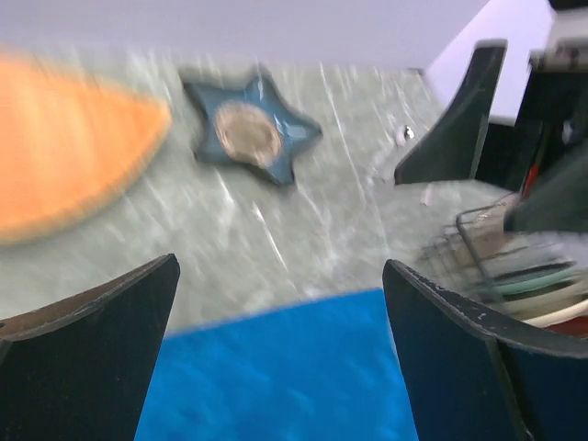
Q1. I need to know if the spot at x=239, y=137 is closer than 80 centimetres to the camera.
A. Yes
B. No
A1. A

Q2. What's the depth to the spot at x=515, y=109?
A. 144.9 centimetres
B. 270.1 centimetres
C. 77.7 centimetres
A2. C

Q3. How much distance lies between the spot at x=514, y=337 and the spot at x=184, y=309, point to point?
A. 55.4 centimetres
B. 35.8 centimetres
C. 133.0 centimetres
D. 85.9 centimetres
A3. B

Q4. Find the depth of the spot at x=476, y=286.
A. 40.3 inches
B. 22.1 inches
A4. B

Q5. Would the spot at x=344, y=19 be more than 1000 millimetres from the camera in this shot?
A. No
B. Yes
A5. A

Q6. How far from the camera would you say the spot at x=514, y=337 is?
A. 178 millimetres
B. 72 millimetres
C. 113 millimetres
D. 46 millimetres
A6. B

